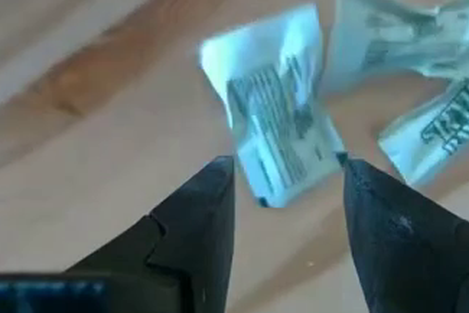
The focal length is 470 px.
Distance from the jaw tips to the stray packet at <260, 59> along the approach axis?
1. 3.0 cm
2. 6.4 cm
1
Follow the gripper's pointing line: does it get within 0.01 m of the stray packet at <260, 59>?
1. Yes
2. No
2
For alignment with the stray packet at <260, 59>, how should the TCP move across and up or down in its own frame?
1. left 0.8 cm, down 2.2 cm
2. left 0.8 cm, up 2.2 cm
2
